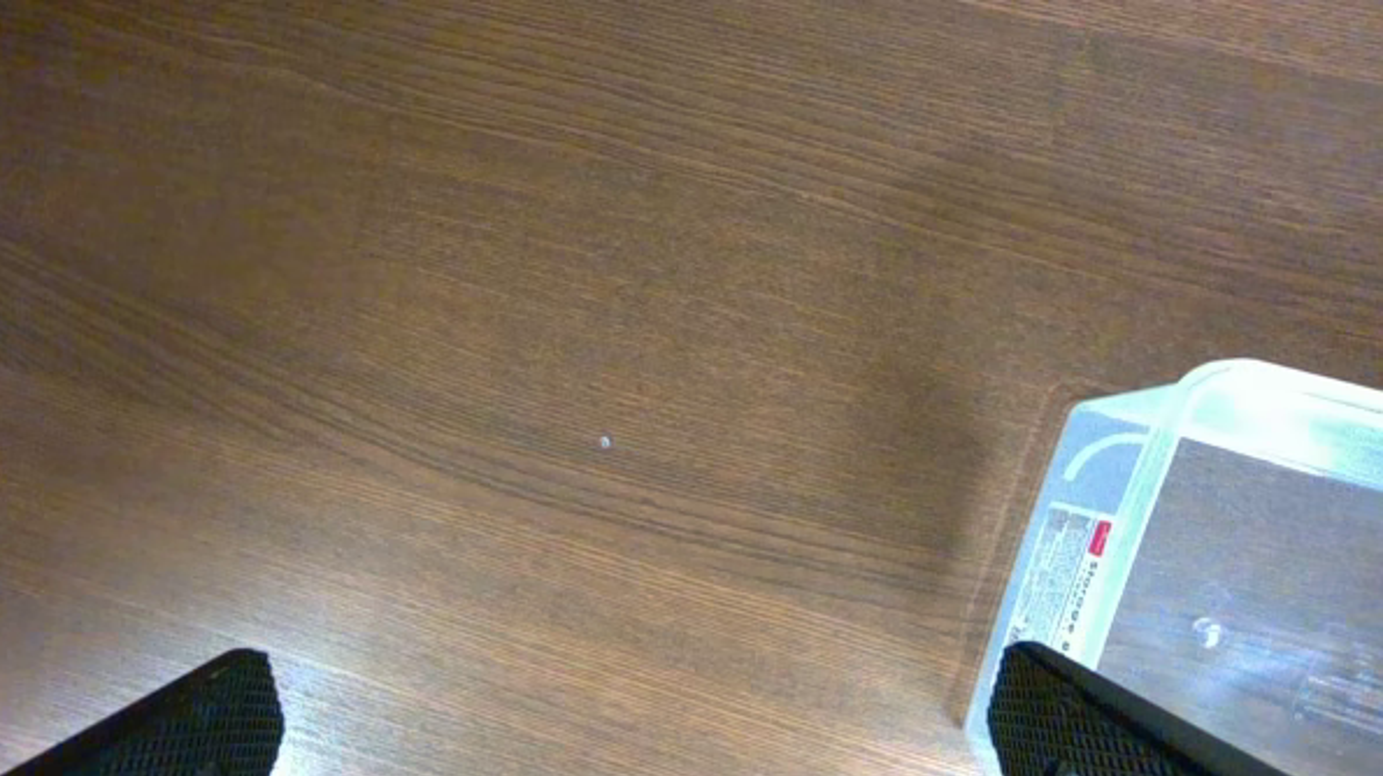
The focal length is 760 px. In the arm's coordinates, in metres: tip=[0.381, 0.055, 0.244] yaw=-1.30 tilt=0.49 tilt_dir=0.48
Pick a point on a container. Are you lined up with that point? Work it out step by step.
Container: pixel (1193, 582)
Spot straight below the gripper: (699, 505)
Error right in the image ≈ 0.215 m
Error up in the image ≈ -0.031 m
Image right, in the arm's axes = (cos(yaw), sin(yaw)) = (cos(-1.30), sin(-1.30)) = (0.267, -0.964)
Image up, in the arm's axes = (-sin(yaw), cos(yaw)) = (0.964, 0.267)
Move = error right · image right + error up · image up = 0.215 · (0.267, -0.964) + (-0.031) · (0.964, 0.267) = (0.028, -0.216) m
Target = tip + move = (0.381, 0.055) + (0.028, -0.216) = (0.409, -0.161) m
Length of the move = √(0.028² + (-0.216)²) = 0.218 m
Lined up (within 0.02 m)? 0.218 ≥ 0.02, so no
